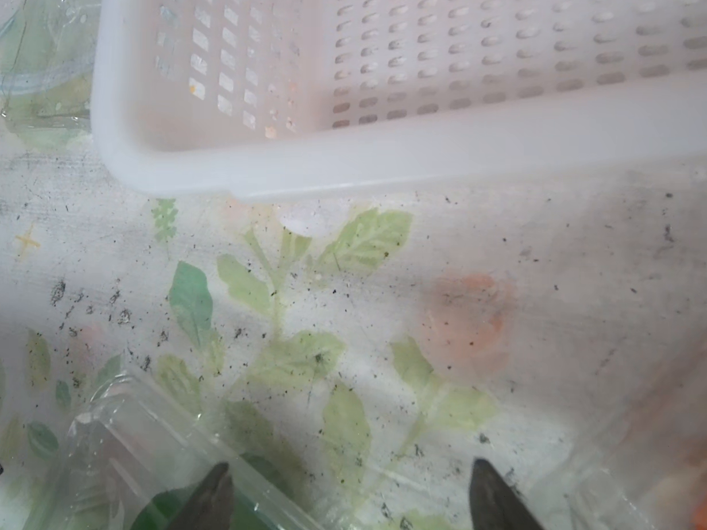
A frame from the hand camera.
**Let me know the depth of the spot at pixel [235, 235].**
9.1 in

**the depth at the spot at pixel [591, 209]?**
6.7 in

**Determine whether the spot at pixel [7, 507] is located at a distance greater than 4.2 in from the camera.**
yes

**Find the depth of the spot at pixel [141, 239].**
10.1 in

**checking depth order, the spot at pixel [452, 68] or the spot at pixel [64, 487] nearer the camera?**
the spot at pixel [452, 68]

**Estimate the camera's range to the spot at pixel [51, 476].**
10.0 in

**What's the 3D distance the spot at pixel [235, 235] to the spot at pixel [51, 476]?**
7.7 in

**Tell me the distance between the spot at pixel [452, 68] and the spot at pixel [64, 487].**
13.1 in

